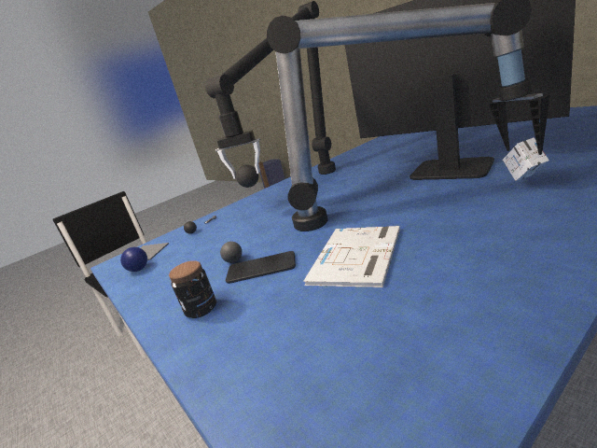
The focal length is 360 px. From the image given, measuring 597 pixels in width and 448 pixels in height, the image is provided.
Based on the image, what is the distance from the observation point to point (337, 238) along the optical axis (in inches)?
33.56

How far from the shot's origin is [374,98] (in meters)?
1.152

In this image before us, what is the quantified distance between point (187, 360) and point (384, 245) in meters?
0.447

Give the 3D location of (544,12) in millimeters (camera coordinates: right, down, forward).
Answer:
(572, -492, 839)

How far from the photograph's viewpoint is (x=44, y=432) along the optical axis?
1.736 metres

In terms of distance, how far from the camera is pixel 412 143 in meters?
1.522

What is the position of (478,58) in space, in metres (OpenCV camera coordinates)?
(0.475, -0.436, 0.949)

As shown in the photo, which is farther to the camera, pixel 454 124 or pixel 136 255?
pixel 454 124

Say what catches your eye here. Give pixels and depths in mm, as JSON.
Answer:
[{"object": "box", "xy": [524, 160], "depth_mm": 818}, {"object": "phone", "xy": [260, 267], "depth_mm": 815}, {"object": "ball", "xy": [133, 259], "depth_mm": 943}]

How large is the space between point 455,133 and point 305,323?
749 millimetres

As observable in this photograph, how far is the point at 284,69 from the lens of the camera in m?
0.811

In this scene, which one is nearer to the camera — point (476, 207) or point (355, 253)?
point (355, 253)

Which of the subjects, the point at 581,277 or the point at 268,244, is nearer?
the point at 581,277

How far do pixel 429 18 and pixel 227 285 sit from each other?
708mm

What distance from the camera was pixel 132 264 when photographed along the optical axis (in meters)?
0.944

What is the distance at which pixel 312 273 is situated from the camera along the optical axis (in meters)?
0.736

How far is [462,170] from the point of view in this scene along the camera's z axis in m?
1.067

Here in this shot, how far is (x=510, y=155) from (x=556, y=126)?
0.602 m
